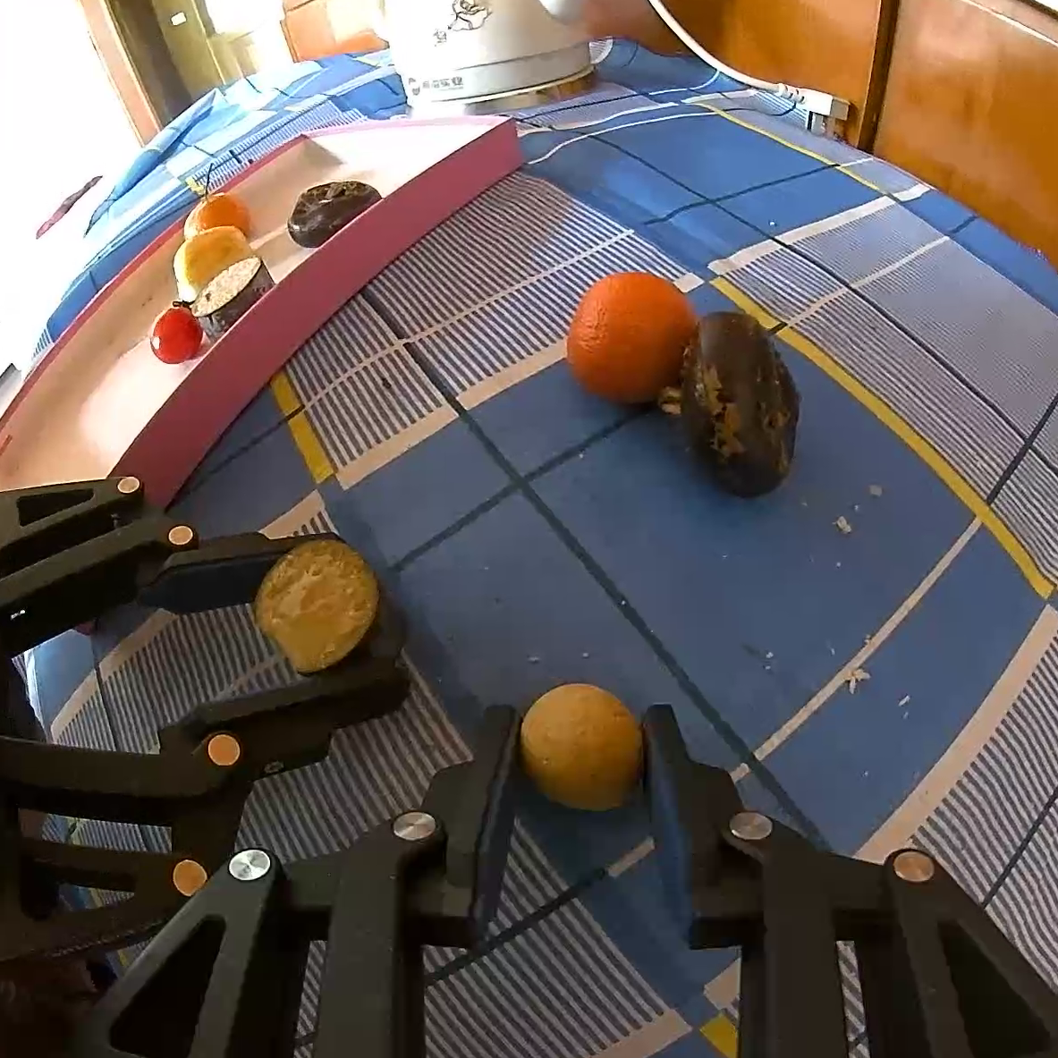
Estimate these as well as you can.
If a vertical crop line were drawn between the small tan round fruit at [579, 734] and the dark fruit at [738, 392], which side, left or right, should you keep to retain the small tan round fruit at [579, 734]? left
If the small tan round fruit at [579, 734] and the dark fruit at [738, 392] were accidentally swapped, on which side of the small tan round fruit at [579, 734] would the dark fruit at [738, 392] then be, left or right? left
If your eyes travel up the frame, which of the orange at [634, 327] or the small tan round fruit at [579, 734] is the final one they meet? the orange
